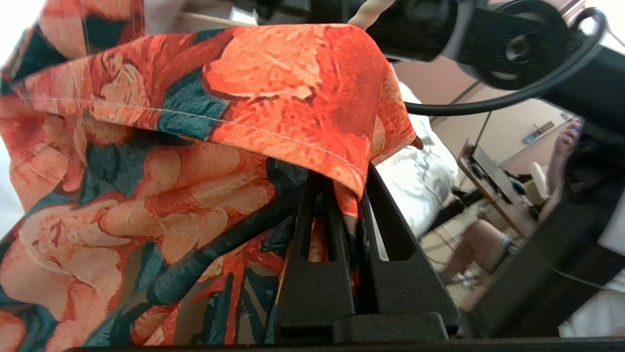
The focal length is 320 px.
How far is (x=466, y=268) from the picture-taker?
156.3 centimetres

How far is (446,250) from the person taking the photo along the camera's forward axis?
1.72m

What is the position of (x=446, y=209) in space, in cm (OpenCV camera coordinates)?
(54.4, 11.7, 129.2)

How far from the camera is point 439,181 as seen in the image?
130.5cm

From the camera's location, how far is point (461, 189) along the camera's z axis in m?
1.35

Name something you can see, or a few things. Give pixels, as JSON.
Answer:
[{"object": "shirt", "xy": [195, 147]}]

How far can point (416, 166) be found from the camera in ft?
4.10

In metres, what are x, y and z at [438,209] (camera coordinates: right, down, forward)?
(0.489, 0.112, 1.236)

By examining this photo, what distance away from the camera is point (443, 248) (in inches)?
67.85

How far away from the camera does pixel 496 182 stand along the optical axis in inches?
49.78

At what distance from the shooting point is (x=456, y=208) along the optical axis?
1.27 metres
